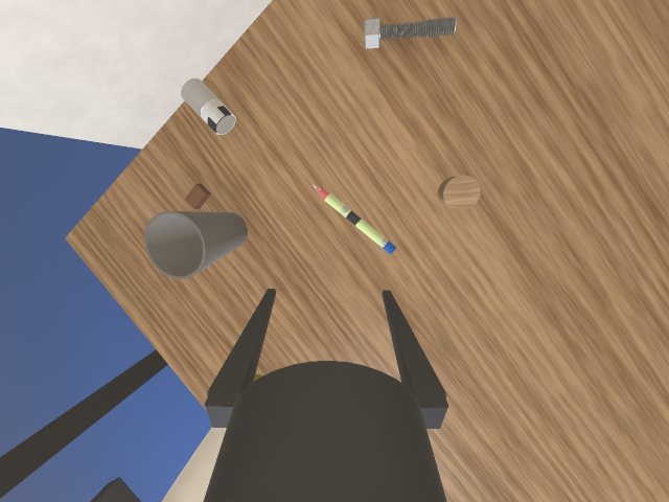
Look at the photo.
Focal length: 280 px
- farther target (the bolt seen at column 406, row 30, the cup seen at column 184, row 243): The cup
- nearest pick (the block seen at column 198, row 197, the battery seen at column 208, row 106): The battery
- line length the point at column 487, row 446 to the marker seen at column 356, row 221: 0.377 m
- estimated depth of the cylinder seen at column 459, row 192: 0.297 m
- depth at the marker seen at column 356, row 221: 0.352 m
- front-most of the point at column 399, row 75, the point at column 7, row 109: The point at column 399, row 75
- nearer of the point at column 584, row 349 and the point at column 563, row 74: The point at column 563, row 74
